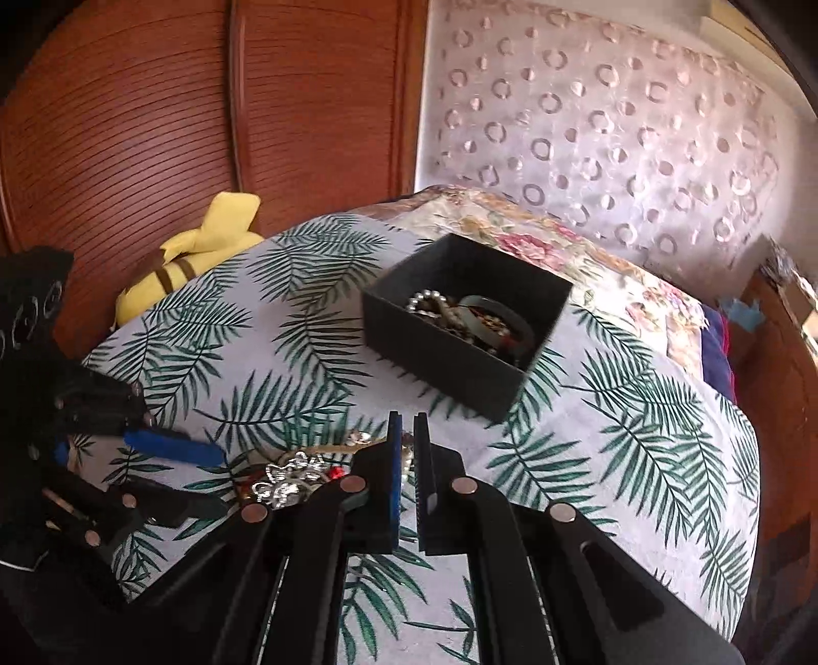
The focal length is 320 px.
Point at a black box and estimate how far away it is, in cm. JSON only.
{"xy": [455, 266], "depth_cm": 29.8}
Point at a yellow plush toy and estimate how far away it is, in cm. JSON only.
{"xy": [191, 252], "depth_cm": 52.6}
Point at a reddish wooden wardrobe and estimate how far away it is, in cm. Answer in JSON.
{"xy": [299, 86], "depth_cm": 67.4}
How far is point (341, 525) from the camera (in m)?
0.066
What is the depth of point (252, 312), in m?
0.287
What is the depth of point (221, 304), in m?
0.296
